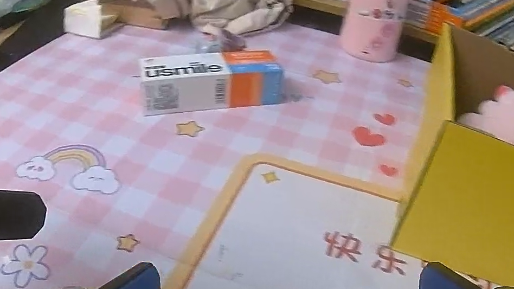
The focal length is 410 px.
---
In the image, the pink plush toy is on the right.
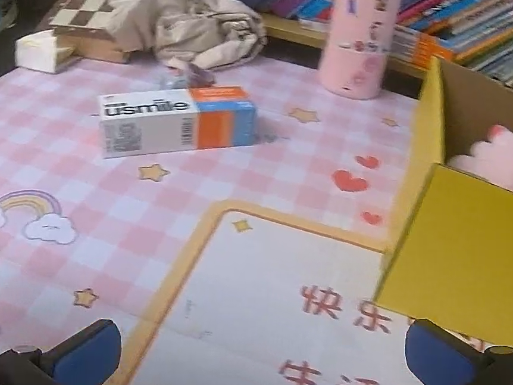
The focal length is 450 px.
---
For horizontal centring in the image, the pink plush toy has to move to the left.
